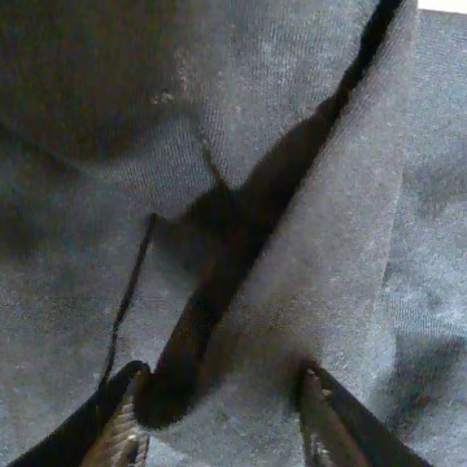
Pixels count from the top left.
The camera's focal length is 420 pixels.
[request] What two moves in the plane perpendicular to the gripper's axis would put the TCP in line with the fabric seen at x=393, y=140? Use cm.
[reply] right 4.0 centimetres, up 4.8 centimetres
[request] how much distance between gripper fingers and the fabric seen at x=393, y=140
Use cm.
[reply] approx 6.9 centimetres
